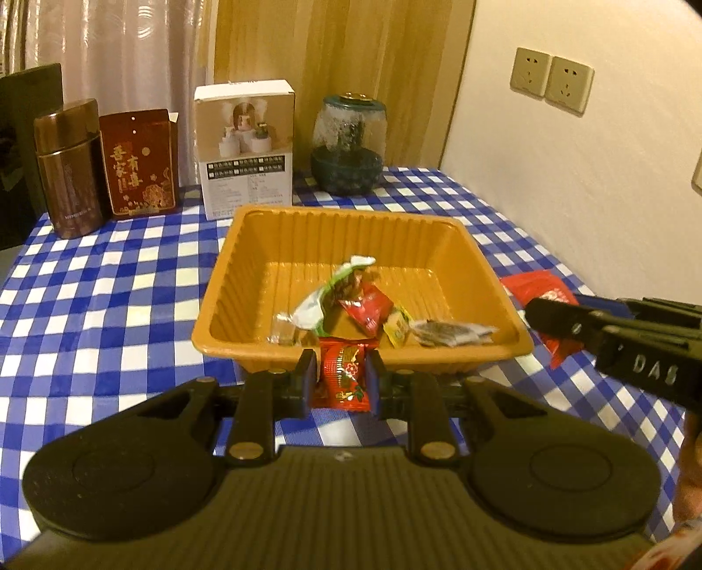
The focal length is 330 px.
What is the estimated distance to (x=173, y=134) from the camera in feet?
1.288

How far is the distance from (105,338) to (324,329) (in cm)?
22.5

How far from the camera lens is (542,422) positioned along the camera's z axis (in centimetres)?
6.2

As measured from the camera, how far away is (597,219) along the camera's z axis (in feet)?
1.314

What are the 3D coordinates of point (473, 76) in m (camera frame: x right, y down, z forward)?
(0.280, -0.429, 0.566)

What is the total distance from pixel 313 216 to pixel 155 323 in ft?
0.689

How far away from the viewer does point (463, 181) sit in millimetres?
679

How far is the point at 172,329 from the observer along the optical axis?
291mm

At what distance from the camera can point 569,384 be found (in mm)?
284

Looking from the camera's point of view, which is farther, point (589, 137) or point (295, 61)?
point (295, 61)

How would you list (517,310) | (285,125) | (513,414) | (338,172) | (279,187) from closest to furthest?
1. (513,414)
2. (517,310)
3. (285,125)
4. (279,187)
5. (338,172)

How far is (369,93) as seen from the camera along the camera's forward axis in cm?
55.5

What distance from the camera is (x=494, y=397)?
0.082m

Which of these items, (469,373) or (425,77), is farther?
(425,77)

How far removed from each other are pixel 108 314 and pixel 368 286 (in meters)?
0.284

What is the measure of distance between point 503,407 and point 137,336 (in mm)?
315

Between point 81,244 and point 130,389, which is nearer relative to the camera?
point 130,389

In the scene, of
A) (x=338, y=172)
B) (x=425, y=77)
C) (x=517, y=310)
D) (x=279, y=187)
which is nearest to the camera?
(x=517, y=310)

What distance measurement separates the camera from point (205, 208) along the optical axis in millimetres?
441

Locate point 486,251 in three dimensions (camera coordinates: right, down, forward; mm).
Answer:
(224, -41, 475)

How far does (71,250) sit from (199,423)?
0.456m

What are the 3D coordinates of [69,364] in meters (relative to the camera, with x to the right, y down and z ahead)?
(-0.263, 0.084, 0.226)

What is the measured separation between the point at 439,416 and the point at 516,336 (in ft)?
0.730
